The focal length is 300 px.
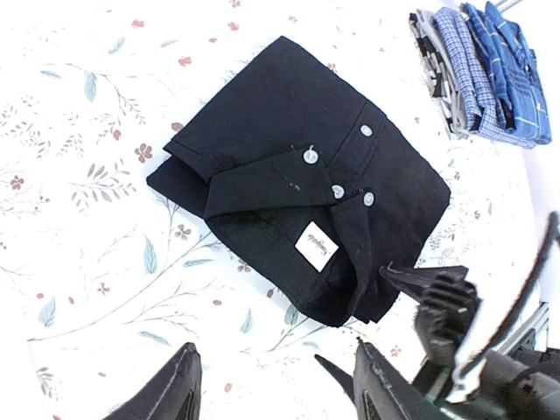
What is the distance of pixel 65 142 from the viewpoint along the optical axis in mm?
219

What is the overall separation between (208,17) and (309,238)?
0.867 feet

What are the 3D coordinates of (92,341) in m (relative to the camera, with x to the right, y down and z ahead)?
(-0.160, 0.117, 0.206)

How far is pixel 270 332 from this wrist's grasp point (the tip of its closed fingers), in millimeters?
182

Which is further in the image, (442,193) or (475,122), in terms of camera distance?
(475,122)

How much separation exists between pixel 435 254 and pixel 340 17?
34.6 centimetres

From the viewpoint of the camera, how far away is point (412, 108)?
37.2cm

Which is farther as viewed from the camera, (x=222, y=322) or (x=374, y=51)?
(x=374, y=51)

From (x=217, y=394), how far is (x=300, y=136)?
9.76 inches

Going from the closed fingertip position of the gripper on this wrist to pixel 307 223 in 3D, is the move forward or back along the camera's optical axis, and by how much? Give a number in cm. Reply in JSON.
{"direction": "forward", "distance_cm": 13.4}

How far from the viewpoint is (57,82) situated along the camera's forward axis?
219 mm

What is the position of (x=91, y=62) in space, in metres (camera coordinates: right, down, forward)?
(-0.185, -0.143, 0.234)

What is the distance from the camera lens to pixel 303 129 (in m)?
0.260

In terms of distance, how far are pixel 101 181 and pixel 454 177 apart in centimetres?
44.2

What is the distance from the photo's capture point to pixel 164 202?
24.6 cm

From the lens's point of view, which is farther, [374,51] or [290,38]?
[374,51]

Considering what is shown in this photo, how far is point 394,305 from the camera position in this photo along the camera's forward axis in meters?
0.316

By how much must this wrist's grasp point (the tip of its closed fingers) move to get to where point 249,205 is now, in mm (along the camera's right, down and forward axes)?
(-19, -52, 111)

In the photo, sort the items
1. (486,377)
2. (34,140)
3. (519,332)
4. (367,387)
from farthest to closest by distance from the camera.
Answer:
(519,332) > (34,140) > (486,377) > (367,387)

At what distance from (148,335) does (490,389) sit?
26.7cm

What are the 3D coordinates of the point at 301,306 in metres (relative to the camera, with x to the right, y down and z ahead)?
(0.019, 0.078, 0.222)

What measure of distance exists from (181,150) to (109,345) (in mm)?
179

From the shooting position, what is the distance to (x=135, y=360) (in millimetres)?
217

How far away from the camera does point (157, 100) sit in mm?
255

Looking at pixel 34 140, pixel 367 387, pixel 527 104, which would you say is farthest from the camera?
pixel 527 104

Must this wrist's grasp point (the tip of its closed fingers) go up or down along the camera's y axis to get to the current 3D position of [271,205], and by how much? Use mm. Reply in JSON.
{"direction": "up", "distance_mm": 52}

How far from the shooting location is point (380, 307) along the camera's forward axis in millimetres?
283
